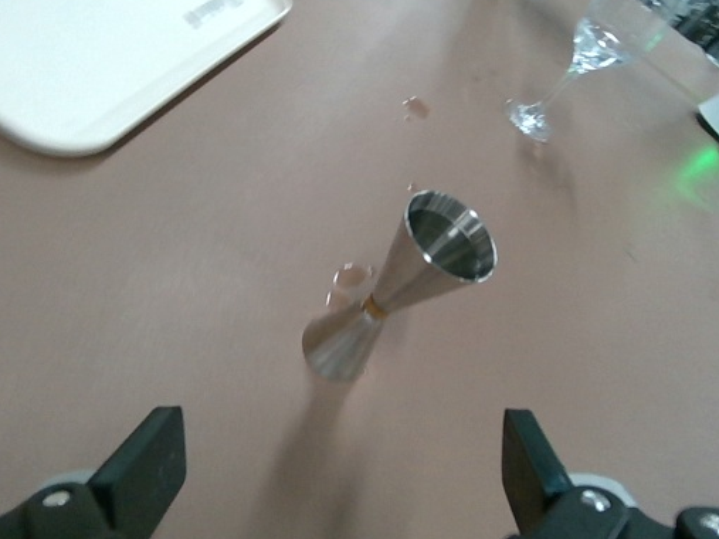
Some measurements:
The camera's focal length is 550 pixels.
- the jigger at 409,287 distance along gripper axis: 80 mm.
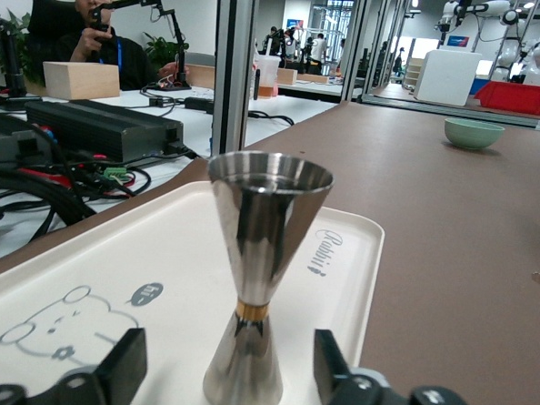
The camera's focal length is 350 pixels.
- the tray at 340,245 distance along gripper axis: 170 mm.
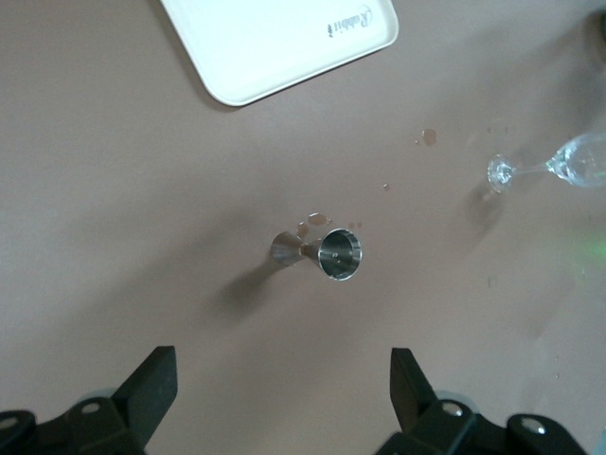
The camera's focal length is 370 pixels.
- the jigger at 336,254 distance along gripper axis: 195 mm.
